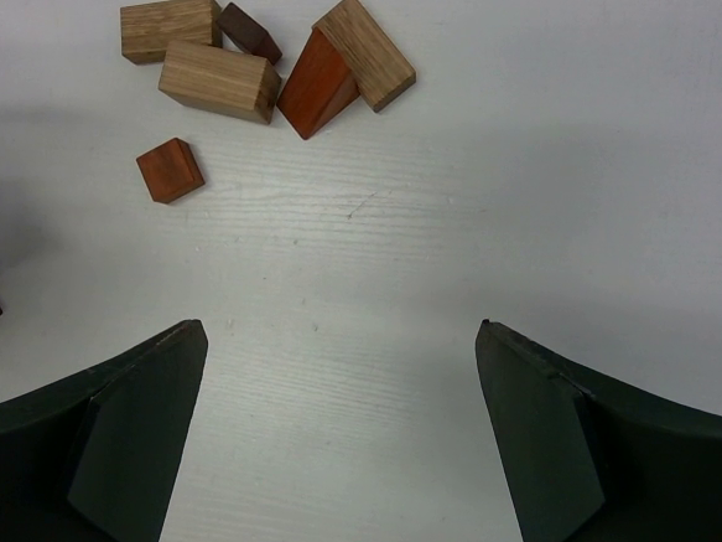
### If this photo were printed on clear film and viewed from the front, would the reddish-orange wedge be on the right or left of the reddish-brown cube seen at 170,170?
Right

### If x runs from the photo's left edge rightward, is the reddish-orange wedge's x minus the reddish-brown cube seen at 170,170's x positive?
Yes

